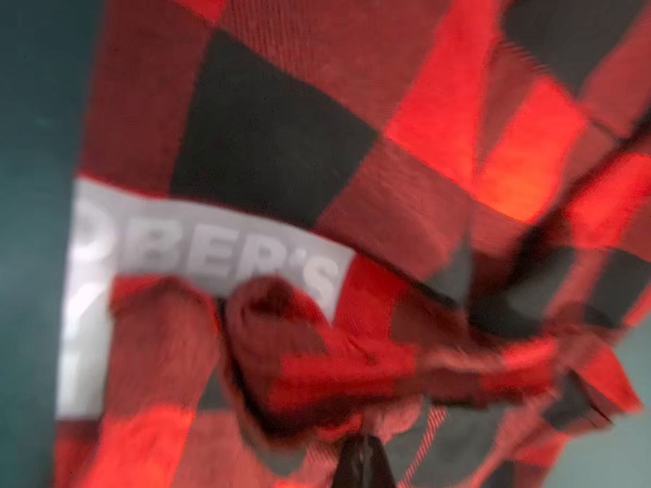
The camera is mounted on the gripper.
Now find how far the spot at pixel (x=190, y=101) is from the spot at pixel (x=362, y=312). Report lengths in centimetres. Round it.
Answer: 7 centimetres
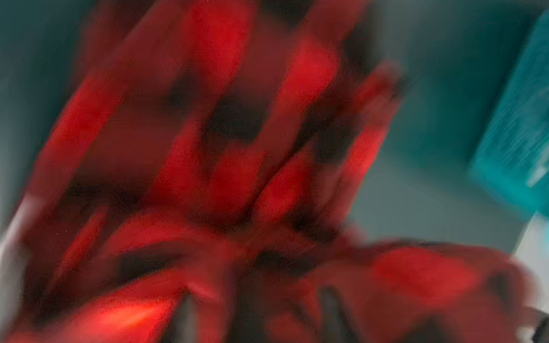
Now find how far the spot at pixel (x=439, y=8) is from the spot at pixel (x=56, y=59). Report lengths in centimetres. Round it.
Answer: 31 centimetres
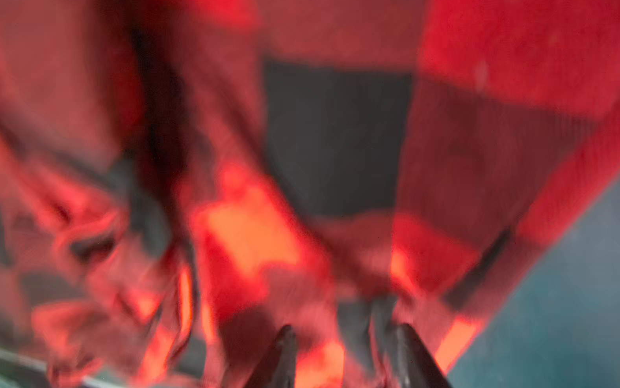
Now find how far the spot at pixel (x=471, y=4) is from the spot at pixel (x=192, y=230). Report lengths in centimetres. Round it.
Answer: 12 centimetres
